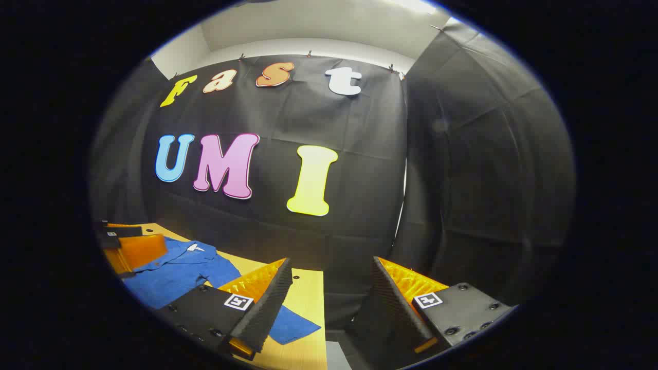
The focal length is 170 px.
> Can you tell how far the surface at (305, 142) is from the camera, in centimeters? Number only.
69.5
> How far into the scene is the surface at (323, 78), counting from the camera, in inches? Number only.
29.2
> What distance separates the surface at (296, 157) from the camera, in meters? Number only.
0.683
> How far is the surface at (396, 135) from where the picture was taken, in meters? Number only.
0.747
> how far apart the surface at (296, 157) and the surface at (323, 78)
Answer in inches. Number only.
22.5
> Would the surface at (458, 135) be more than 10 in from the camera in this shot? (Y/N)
Y.
